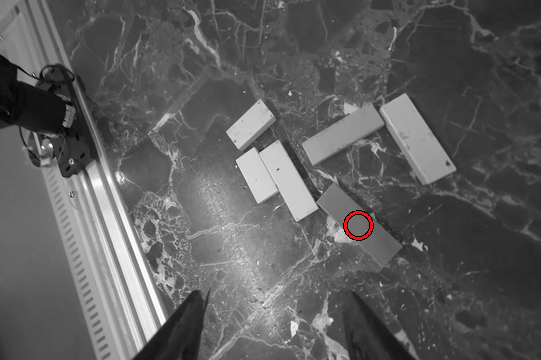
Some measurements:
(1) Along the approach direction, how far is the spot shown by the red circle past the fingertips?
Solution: 4.8 in.
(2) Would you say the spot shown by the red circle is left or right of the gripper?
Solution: Right.
